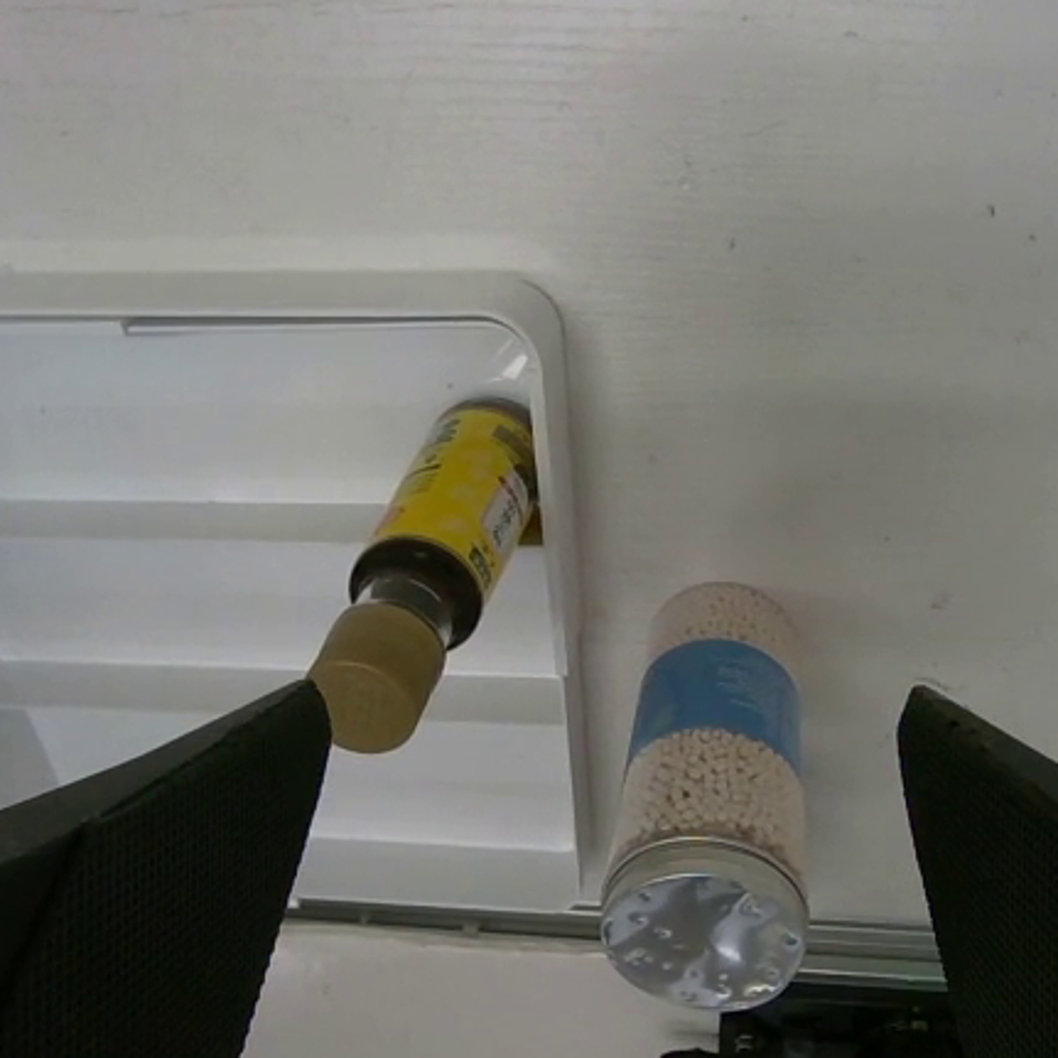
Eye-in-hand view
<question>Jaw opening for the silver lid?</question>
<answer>It measures about 5.4 cm.</answer>
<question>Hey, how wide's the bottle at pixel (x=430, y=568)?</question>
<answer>3.4 cm wide.</answer>
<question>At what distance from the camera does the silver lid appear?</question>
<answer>Approximately 25.8 cm.</answer>
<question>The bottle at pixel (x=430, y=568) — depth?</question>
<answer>The bottle at pixel (x=430, y=568) sits about 25.1 cm away.</answer>
